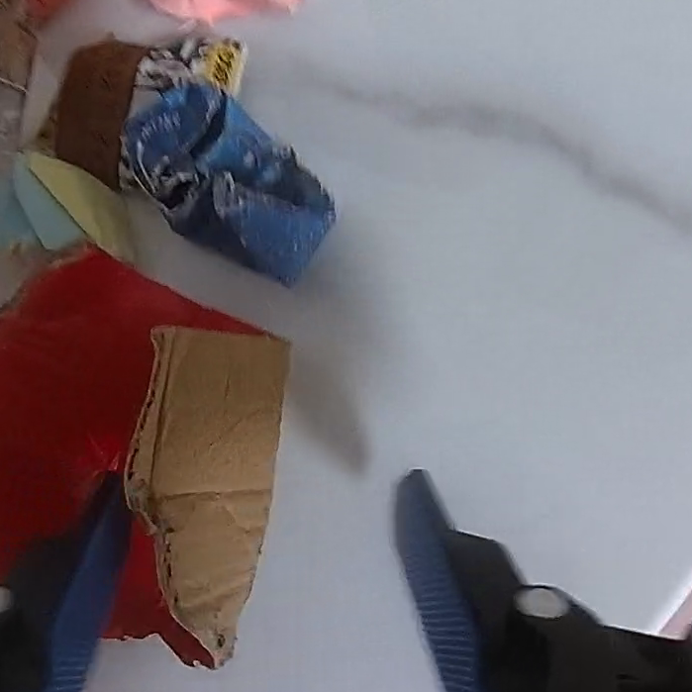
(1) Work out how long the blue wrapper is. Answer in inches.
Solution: About 2.1 inches.
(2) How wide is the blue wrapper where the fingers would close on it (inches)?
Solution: About 1.3 inches.
